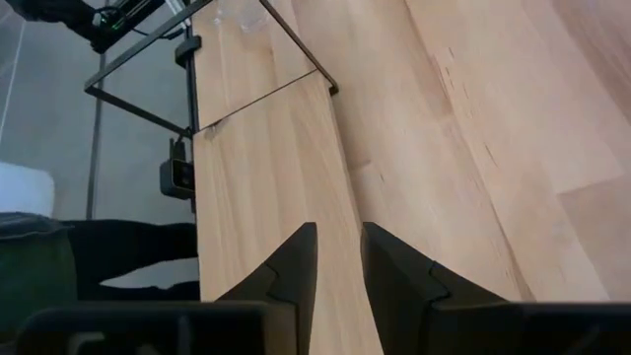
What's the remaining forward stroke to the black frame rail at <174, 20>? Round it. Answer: 21 centimeters.
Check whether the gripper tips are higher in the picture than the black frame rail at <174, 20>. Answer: Nope.
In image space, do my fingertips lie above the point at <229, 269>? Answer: Yep.
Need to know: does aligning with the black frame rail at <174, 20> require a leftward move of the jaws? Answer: Yep.
